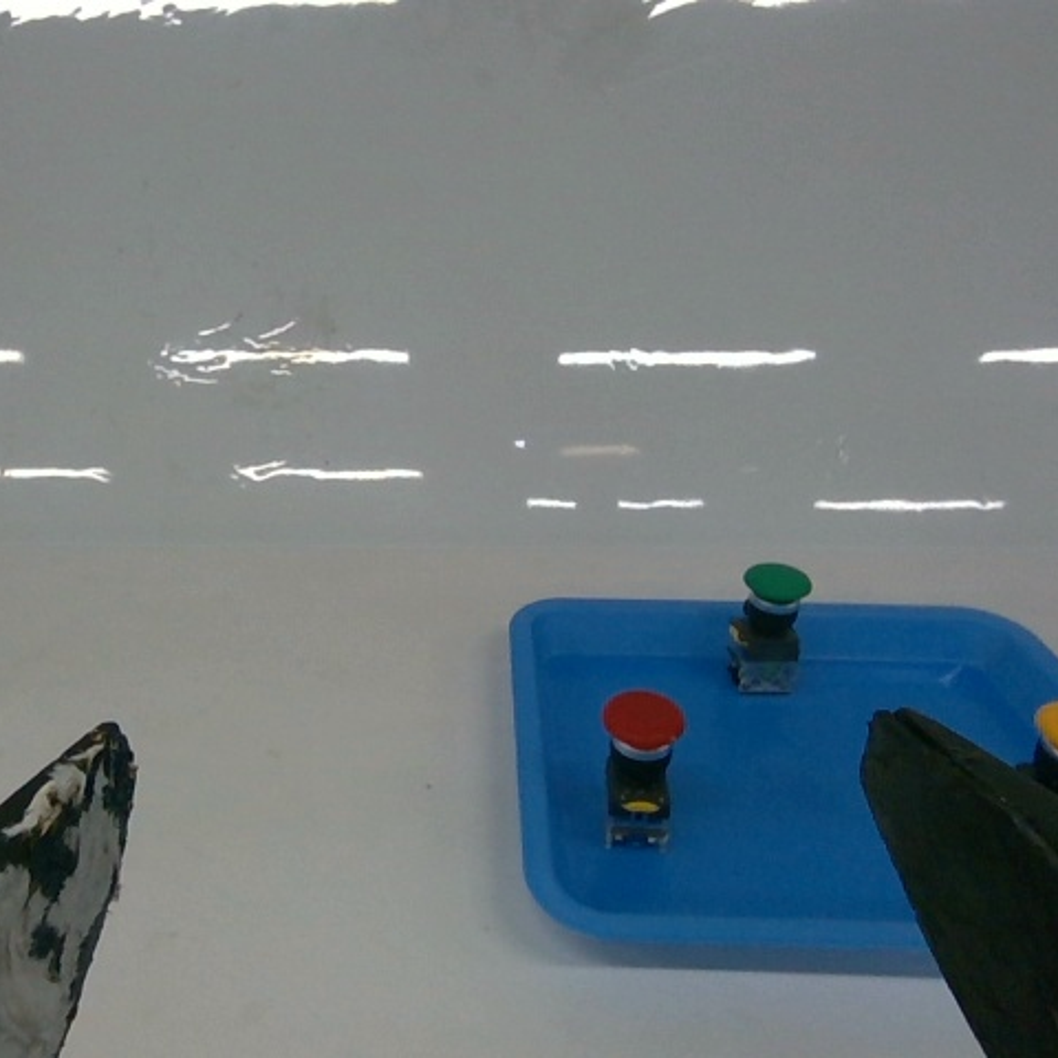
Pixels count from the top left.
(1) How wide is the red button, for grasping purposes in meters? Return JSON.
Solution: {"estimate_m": 0.036}
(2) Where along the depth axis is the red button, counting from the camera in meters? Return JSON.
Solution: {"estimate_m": 0.411}
